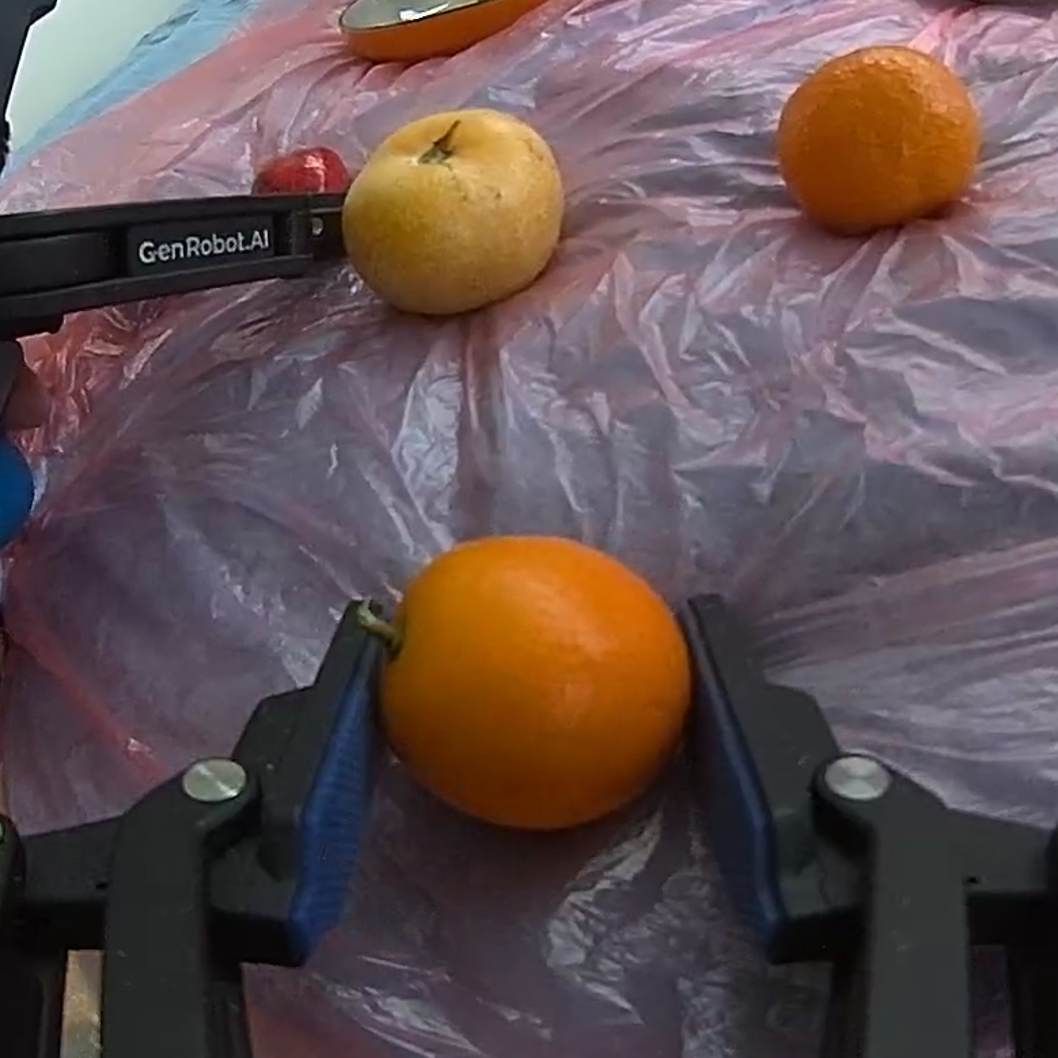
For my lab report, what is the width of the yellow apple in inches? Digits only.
2.0
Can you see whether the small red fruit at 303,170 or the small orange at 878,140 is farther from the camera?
small red fruit
